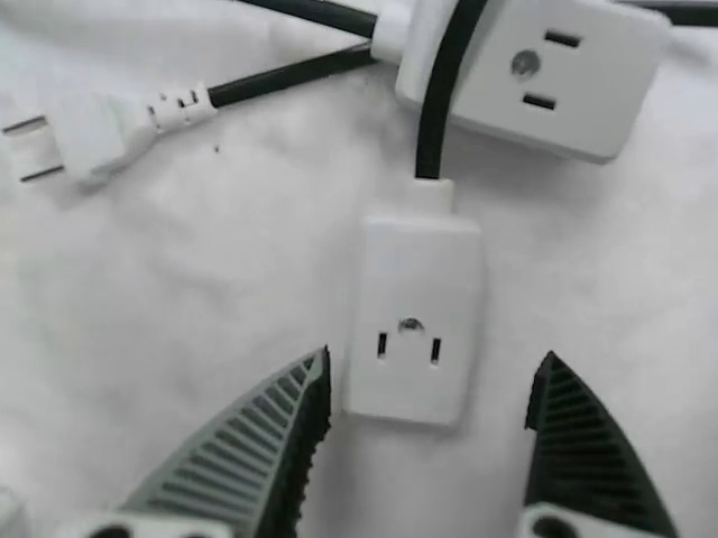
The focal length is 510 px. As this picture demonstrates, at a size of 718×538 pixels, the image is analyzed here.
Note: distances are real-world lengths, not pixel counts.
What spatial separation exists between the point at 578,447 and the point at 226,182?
3.73 inches

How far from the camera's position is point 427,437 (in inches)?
5.34

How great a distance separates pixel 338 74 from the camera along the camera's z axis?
116 millimetres

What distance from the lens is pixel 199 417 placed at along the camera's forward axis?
0.141 m

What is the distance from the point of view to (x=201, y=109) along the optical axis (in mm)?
120

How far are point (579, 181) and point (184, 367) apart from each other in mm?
109

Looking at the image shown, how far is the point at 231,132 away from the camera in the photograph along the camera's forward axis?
0.397 feet

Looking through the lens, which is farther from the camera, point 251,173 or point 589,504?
point 251,173

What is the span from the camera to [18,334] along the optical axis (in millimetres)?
140

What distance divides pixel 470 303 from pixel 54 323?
4.30 inches

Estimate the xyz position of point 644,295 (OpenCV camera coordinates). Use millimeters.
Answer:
(70, 8, 122)

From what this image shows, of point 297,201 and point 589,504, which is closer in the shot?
point 589,504

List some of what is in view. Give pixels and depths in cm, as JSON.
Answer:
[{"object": "loose two-prong plug", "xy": [67, 135], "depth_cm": 12.2}, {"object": "white outlet socket", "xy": [416, 326], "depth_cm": 12.0}]

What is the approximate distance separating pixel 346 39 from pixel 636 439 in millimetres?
122

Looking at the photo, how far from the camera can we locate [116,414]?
0.143 m

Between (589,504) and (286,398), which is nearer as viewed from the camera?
(589,504)

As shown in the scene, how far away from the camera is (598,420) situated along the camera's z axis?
100 mm

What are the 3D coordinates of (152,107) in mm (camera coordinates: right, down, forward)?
(-46, -37, 121)
